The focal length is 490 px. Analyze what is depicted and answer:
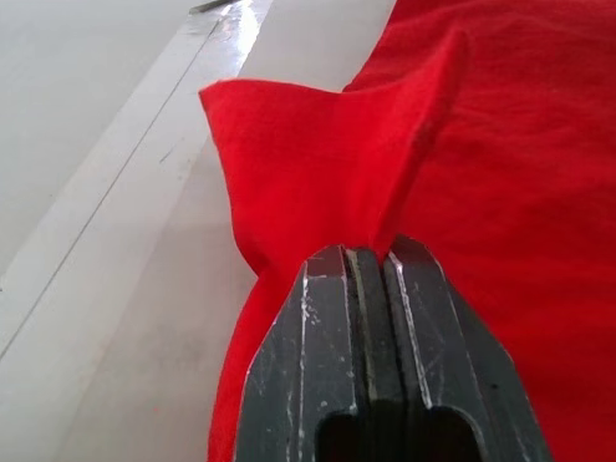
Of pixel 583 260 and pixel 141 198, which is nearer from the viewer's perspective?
pixel 583 260

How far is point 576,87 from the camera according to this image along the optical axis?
21.0cm

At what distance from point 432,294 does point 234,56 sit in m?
0.266

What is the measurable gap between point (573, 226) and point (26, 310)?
0.194m

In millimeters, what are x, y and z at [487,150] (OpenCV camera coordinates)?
(70, -31, 189)

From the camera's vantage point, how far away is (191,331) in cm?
16.1

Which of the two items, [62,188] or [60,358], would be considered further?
[62,188]

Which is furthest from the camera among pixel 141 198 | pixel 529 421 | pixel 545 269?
pixel 141 198

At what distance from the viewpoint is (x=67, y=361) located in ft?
0.531

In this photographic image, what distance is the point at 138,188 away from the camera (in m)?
0.222

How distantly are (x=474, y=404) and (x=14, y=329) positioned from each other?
17.4cm

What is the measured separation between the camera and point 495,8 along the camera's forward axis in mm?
273

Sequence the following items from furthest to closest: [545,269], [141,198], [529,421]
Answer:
[141,198] → [545,269] → [529,421]

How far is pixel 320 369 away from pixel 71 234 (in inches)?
7.10

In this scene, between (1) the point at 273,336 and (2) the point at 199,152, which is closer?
(1) the point at 273,336

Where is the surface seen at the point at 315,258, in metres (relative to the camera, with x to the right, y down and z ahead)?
(0.001, 0.004, 0.077)

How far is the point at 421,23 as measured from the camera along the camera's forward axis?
0.265 meters

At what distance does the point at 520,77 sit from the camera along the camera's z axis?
22.2cm

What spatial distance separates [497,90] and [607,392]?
143 millimetres

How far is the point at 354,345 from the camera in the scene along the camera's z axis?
0.203ft

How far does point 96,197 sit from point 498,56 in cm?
20.2

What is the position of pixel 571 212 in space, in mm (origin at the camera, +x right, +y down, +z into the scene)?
(88, -6, 161)

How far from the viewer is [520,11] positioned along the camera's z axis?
0.871 ft
